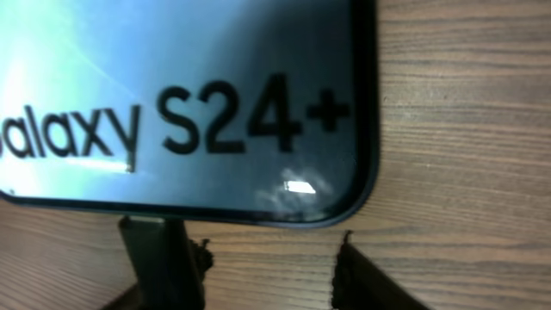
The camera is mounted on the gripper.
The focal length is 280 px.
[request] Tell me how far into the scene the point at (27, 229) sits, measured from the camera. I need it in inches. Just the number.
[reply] 14.7
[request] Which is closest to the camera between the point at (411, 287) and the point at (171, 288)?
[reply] point at (171, 288)
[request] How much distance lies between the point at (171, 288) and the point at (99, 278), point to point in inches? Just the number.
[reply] 13.4
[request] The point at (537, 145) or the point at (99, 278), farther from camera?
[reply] point at (99, 278)
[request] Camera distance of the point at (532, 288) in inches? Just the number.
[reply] 7.4
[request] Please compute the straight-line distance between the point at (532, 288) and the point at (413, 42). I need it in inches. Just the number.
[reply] 7.5
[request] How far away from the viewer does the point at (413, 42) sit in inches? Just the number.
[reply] 8.3
